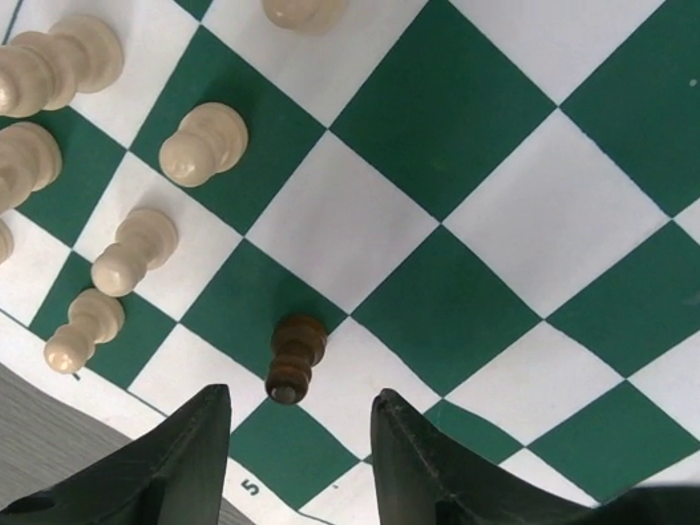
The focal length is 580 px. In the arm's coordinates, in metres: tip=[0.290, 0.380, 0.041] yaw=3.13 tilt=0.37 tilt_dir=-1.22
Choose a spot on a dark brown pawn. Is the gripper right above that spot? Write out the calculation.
Dark brown pawn: pixel (300, 332)
Spot straight below the gripper: (296, 395)
Gap right in the picture ≈ -0.001 m
Gap up in the picture ≈ 0.007 m
Picture right, in the arm's axes = (cos(yaw), sin(yaw)) = (cos(3.13), sin(3.13)) = (-1.000, 0.012)
Picture up, in the arm's axes = (-sin(yaw), cos(yaw)) = (-0.012, -1.000)
Move = gap right × picture right + gap up × picture up = -0.001 × (-1.000, 0.012) + 0.007 × (-0.012, -1.000) = (0.001, -0.007) m
Target = tip + move = (0.290, 0.380) + (0.001, -0.007) = (0.291, 0.373) m
Length of the move = √(0.001² + (-0.007)²) = 0.007 m
Lined up (within 0.02 m)? 0.007 < 0.02, so yes
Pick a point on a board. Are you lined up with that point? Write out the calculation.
Board: pixel (547, 189)
Spot straight below the gripper: (296, 395)
Gap right in the picture ≈ 0.058 m
Gap up in the picture ≈ 0.050 m
Picture right, in the arm's axes = (cos(yaw), sin(yaw)) = (cos(3.13), sin(3.13)) = (-1.000, 0.012)
Picture up, in the arm's axes = (-sin(yaw), cos(yaw)) = (-0.012, -1.000)
Move = gap right × picture right + gap up × picture up = 0.058 × (-1.000, 0.012) + 0.050 × (-0.012, -1.000) = (-0.059, -0.049) m
Target = tip + move = (0.290, 0.380) + (-0.059, -0.049) = (0.231, 0.331) m
Length of the move = √((-0.059)² + (-0.049)²) = 0.077 m
Lined up (within 0.02 m)? 0.077 ≥ 0.02, so no
